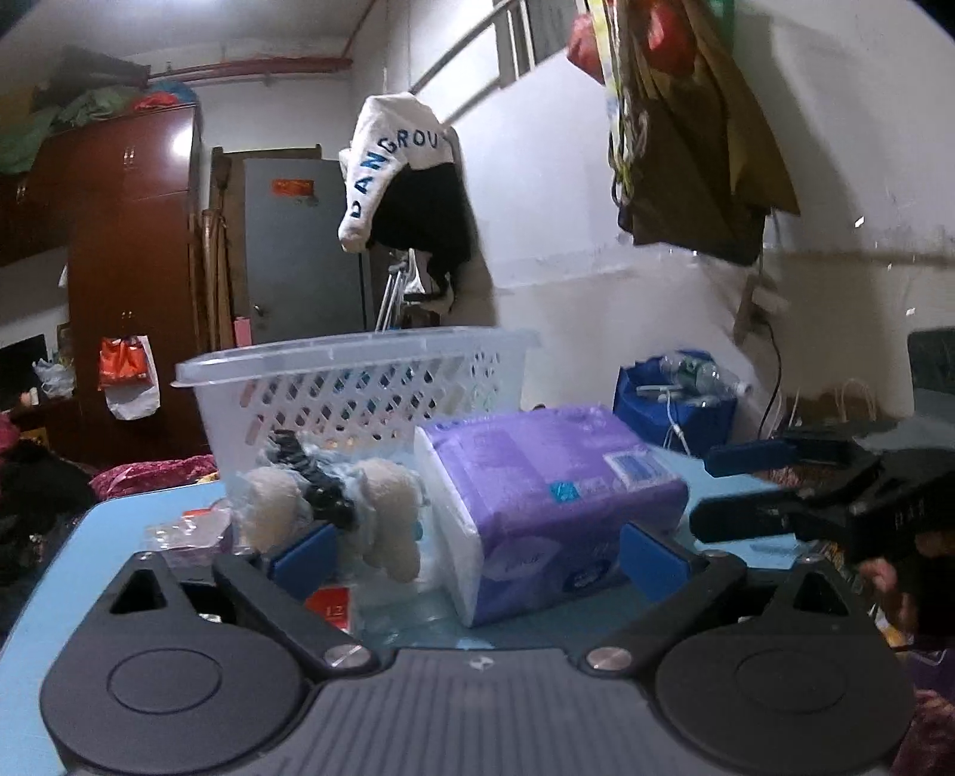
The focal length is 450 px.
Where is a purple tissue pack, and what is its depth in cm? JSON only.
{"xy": [532, 496], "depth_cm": 18.8}
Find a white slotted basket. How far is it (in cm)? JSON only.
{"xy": [363, 391], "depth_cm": 30.3}
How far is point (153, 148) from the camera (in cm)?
163.8
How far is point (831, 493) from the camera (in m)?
0.13
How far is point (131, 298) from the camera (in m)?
1.80
